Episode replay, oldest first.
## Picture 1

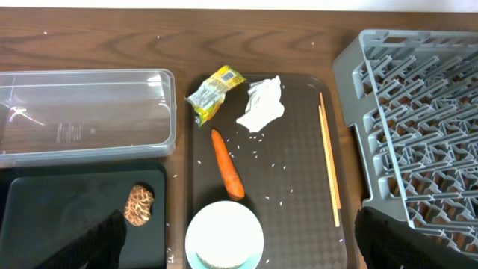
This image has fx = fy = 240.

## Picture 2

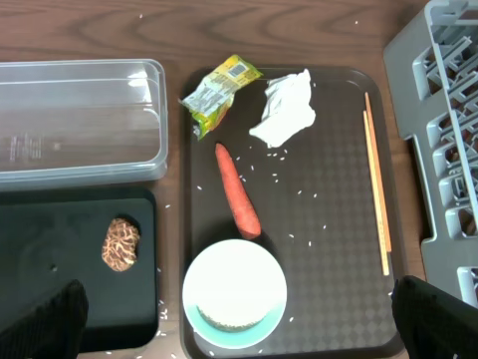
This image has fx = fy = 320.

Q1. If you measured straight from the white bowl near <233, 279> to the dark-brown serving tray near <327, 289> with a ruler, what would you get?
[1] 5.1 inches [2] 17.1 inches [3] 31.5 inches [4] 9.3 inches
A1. [1]

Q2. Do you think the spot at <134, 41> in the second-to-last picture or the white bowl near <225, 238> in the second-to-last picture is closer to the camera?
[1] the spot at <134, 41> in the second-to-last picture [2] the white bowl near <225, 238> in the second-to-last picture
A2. [2]

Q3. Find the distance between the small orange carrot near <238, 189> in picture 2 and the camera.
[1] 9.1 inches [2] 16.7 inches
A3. [2]

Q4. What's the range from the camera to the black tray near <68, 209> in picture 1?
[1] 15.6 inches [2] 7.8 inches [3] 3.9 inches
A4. [1]

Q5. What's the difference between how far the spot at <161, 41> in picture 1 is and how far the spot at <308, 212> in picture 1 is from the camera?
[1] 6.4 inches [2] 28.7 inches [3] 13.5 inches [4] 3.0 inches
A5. [4]

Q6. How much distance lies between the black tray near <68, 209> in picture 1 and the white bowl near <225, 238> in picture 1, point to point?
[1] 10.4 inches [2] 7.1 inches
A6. [1]

